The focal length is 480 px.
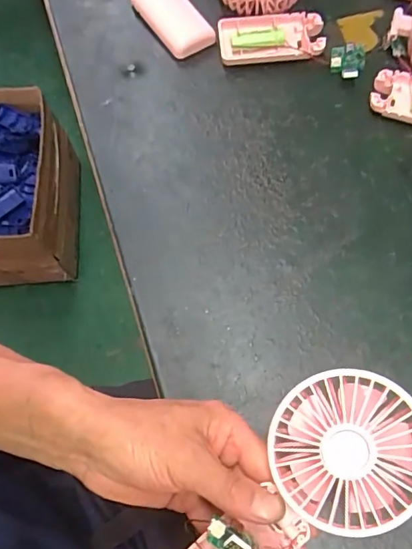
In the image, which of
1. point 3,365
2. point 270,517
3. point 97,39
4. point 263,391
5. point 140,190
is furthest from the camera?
point 97,39

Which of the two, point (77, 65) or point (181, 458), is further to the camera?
point (77, 65)

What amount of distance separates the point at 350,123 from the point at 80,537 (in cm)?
40.5

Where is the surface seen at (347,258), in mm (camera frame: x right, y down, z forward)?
(115, -12, 383)

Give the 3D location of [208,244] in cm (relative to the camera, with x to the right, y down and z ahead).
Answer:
(0.2, -2.3, 39.4)

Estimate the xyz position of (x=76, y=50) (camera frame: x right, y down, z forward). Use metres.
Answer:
(-0.117, -0.201, 0.472)

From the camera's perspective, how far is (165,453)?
10.23 inches

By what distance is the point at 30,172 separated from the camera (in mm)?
1047

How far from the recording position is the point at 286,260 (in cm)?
38.6

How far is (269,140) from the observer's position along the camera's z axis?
42.8 cm

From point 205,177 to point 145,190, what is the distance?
0.171 feet

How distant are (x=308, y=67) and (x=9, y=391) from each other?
37.2cm

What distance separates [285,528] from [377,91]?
1.200 ft

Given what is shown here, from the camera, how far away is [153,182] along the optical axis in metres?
0.426

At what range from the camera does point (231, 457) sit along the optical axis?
281mm

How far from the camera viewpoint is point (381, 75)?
0.432 metres

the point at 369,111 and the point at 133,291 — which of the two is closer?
the point at 133,291

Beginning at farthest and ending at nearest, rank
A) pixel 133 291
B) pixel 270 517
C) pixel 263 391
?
pixel 133 291 > pixel 263 391 > pixel 270 517

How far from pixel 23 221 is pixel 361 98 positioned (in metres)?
0.769

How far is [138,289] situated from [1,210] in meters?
0.735

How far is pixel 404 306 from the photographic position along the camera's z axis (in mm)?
362

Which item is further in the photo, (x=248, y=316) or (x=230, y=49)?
(x=230, y=49)

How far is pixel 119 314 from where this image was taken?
46.24 inches
